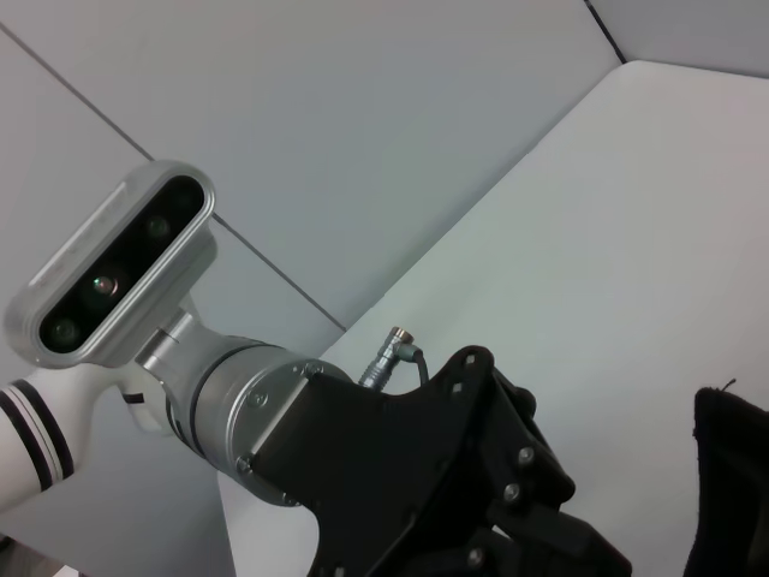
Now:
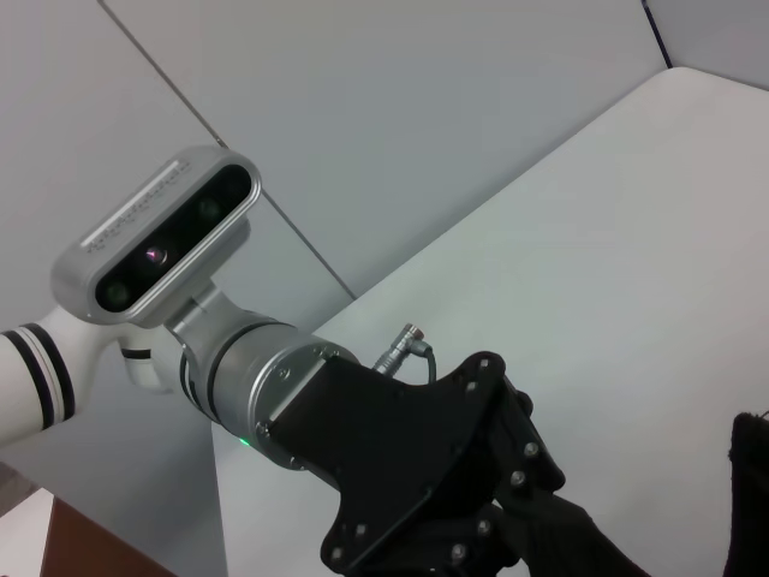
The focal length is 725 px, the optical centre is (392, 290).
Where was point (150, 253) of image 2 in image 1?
[99, 283]
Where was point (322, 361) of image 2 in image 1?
[304, 380]
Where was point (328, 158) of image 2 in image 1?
[311, 184]
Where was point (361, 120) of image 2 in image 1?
[339, 142]
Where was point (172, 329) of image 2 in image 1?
[143, 366]
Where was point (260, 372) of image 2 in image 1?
[235, 400]
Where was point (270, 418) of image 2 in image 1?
[252, 452]
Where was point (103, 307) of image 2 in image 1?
[50, 348]
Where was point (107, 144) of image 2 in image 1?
[84, 198]
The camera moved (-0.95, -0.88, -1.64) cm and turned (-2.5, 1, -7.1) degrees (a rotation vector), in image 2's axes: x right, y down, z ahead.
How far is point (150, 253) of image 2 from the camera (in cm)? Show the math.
In image 1: (99, 283)
Lens distortion: small
Corrected for the turn = (99, 283) rotated by (2.5, -1, 7.1) degrees = (89, 214)
Disparity in x = 89 - 150 = -61 px
Pixels from centre = 89 - 392 = -303 px
Depth = (focal length · move right - pixels from centre · move ahead) / disparity = (725 · (-0.95) - (-303) · (-1.64)) / (-61) = (-688.75 - 496.92) / (-61) = -1185.67 / (-61) = 19.4 cm
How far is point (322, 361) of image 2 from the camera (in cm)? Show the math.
In image 1: (304, 380)
Lens distortion: small
Corrected for the turn = (304, 380) rotated by (2.5, -1, 7.1) degrees = (283, 336)
Disparity in x = 283 - 322 = -39 px
Pixels from centre = 283 - 392 = -109 px
Depth = (focal length · move right - pixels from centre · move ahead) / disparity = (725 · (-0.95) - (-109) · (-1.64)) / (-39) = (-688.75 - 178.76) / (-39) = -867.51 / (-39) = 22.2 cm
